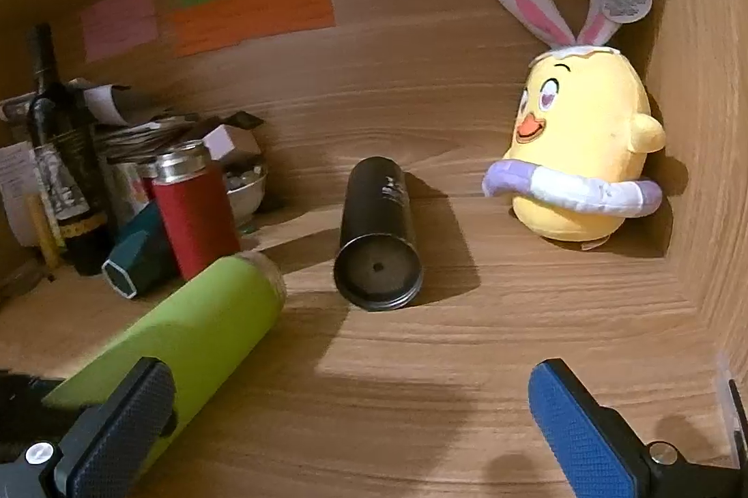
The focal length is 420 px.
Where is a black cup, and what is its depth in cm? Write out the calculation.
Location: (378, 265)
Opposite edges: (340, 233), (413, 233)
Apparent size = 413 - 340 = 73 px
Real size ~ 5.2 cm
Distance = focal length * real size / apparent size = 420 * 5.2 / 73 = 29.9 cm
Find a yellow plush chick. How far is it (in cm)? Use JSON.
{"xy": [583, 117], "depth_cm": 27.8}
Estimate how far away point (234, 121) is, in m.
0.46
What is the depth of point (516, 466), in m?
0.17
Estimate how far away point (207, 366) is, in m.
0.22
